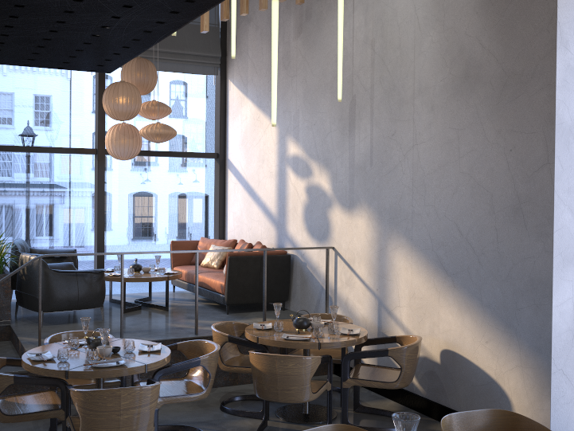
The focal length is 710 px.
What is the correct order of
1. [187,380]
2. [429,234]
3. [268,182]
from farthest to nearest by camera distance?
[268,182], [429,234], [187,380]

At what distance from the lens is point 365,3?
7.24 metres

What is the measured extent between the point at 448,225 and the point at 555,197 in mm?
1151

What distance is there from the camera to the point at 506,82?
553 cm

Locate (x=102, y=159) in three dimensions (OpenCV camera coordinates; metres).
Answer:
(-2.57, -0.77, 9.71)

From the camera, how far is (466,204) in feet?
19.5

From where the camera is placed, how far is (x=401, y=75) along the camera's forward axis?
6.71 meters

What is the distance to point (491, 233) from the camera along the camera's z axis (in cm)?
568

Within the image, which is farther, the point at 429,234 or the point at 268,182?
the point at 268,182

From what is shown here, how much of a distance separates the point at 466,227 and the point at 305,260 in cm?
280

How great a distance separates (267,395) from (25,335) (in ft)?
9.38

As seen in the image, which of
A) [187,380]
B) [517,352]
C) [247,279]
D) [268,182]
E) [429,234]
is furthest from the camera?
[268,182]

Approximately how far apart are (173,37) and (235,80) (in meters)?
1.08

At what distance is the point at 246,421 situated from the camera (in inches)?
242

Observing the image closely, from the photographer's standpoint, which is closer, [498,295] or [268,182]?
[498,295]

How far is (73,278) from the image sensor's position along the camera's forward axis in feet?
24.7

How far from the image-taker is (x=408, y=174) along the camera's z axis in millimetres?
6627

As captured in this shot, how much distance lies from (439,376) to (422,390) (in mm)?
290

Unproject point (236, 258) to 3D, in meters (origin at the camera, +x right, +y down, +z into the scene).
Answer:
(-0.60, 0.50, 8.26)

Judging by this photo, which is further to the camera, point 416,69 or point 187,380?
point 416,69

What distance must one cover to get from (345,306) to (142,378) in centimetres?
226

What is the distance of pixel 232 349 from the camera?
6.70 metres

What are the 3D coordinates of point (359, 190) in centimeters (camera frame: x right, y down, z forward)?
(75, -27, 736)
